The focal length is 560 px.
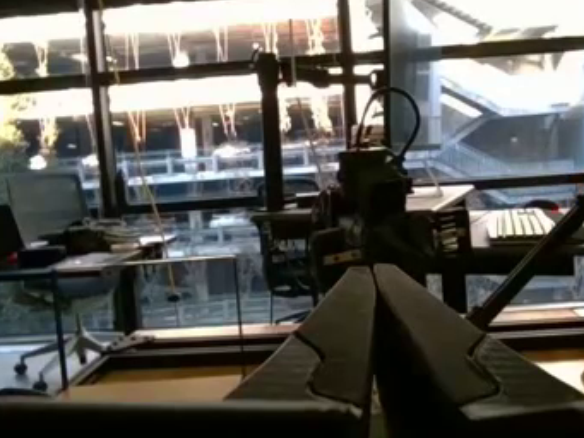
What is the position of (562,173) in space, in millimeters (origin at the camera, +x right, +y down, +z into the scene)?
(1594, -267, 3156)

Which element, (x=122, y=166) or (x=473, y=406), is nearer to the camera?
(x=473, y=406)

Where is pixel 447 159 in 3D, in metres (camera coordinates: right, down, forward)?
(0.924, -0.351, 3.220)

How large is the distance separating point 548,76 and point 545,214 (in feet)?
6.96

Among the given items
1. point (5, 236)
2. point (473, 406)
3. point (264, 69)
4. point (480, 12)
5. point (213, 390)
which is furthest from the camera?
point (480, 12)

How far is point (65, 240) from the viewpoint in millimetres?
2365

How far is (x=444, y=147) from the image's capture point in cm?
321.4

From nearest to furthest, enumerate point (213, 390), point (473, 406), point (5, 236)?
point (473, 406)
point (213, 390)
point (5, 236)

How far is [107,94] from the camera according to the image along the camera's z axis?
3299 mm

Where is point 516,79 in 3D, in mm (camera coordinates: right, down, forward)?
(1311, -815, 3125)

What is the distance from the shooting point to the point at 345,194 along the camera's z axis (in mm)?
695

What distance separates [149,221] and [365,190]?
9.397ft

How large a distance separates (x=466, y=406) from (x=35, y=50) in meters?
3.72

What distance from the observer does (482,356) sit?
0.07 meters

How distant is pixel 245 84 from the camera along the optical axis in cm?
324.5

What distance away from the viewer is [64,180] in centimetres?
326.5

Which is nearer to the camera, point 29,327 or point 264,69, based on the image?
point 264,69

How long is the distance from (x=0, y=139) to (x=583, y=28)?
3479 mm

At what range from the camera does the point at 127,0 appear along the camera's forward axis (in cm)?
320.9

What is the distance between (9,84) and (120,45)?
0.70 meters

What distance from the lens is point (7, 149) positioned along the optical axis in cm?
336.5

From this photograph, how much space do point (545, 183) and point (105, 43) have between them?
8.908 feet

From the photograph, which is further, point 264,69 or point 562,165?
point 562,165
